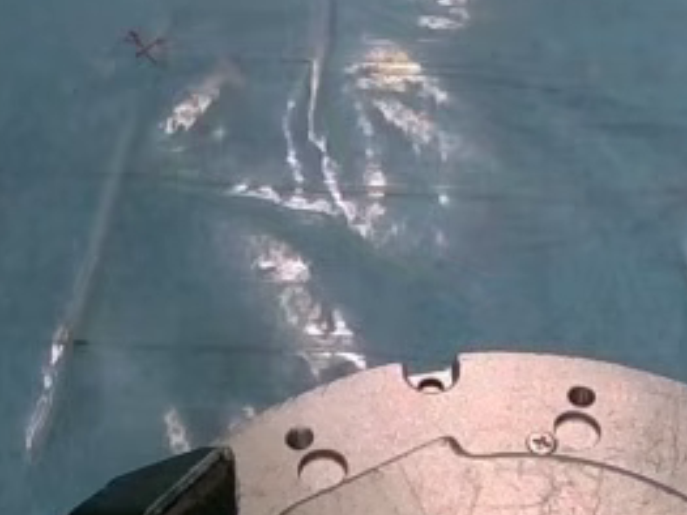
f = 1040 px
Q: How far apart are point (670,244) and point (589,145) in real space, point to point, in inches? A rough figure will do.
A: 1
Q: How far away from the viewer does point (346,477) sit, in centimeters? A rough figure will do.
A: 10
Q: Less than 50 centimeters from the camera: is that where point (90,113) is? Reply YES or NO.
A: YES
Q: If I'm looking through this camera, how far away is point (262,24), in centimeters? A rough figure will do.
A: 22
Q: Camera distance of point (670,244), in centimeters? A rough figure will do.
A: 18
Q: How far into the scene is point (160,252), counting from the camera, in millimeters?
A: 176
